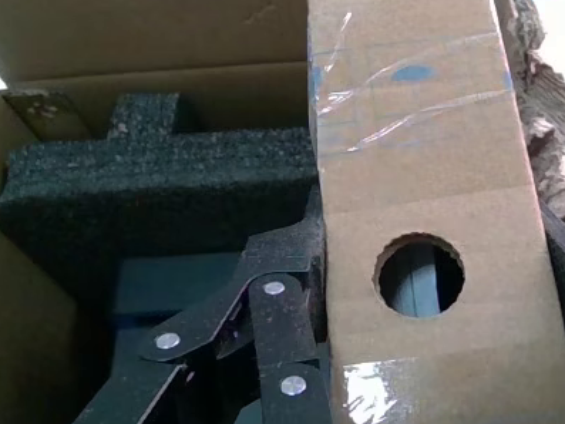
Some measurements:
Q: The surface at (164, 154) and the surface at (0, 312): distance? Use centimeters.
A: I get 13.7 centimeters.
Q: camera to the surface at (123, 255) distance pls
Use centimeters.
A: Maybe 43.5 centimeters.
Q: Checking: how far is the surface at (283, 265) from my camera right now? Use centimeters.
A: I'd say 12.3 centimeters.
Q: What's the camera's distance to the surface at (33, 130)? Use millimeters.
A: Estimated at 456 millimeters.
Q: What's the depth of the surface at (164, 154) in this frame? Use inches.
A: Approximately 15.1 inches.
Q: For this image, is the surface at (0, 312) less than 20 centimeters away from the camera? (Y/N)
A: N
